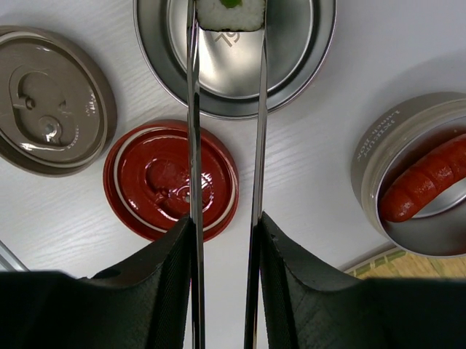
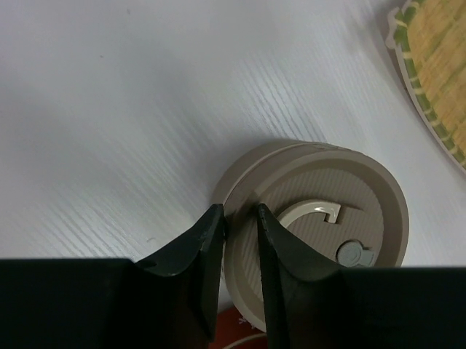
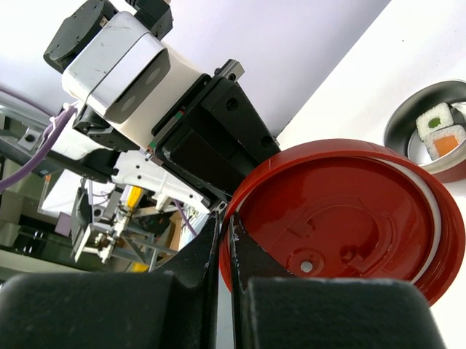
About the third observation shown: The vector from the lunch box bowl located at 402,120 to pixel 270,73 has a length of 42 cm.
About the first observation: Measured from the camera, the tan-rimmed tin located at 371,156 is 20 cm away.
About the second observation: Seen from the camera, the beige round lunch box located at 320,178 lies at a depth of 15 cm.
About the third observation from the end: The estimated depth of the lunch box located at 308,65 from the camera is 17 cm.
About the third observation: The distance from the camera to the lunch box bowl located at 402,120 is 38 cm.
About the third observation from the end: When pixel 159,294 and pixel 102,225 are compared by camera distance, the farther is pixel 102,225.
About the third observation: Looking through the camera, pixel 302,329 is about 3 cm away.
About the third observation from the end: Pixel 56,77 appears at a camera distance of 22 cm.
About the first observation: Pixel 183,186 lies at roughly 25 cm from the camera.
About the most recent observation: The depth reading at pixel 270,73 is 73 cm.
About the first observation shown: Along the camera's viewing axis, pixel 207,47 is 20 cm out.
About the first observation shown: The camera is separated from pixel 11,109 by 23 cm.
